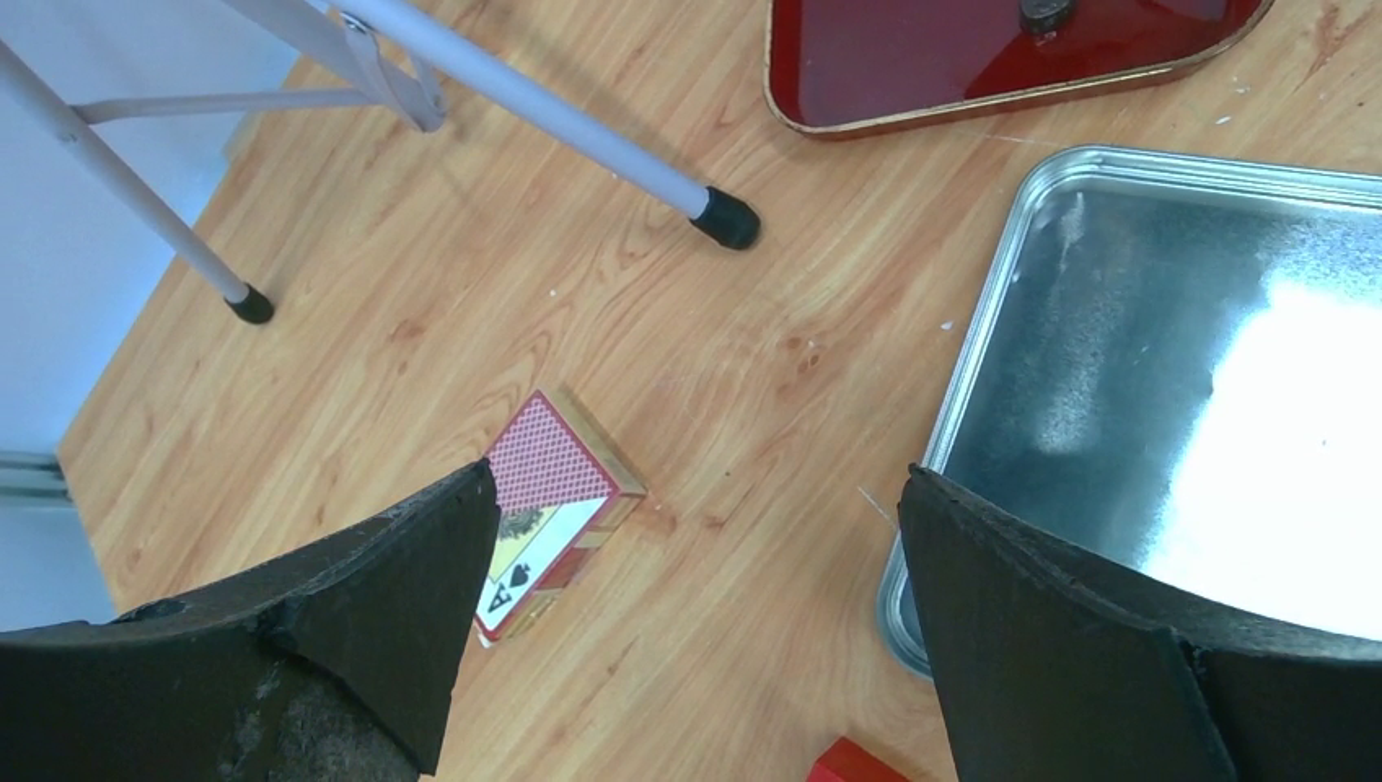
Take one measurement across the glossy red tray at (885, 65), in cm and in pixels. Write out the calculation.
Real size ≈ 15.3 cm
Opposite edges: (766, 68), (1193, 68)
Size in pixels = 1193 - 766 = 427 px
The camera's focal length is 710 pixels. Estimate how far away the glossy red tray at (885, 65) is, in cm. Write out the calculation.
Depth = focal length × real size / size in pixels = 710 × 15.3 / 427 = 25.4 cm
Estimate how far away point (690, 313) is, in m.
0.304
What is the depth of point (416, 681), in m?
0.107
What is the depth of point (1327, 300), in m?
0.205
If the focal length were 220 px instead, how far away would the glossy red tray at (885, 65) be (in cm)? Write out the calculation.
Depth = focal length × real size / size in pixels = 220 × 15.3 / 427 = 7.9 cm
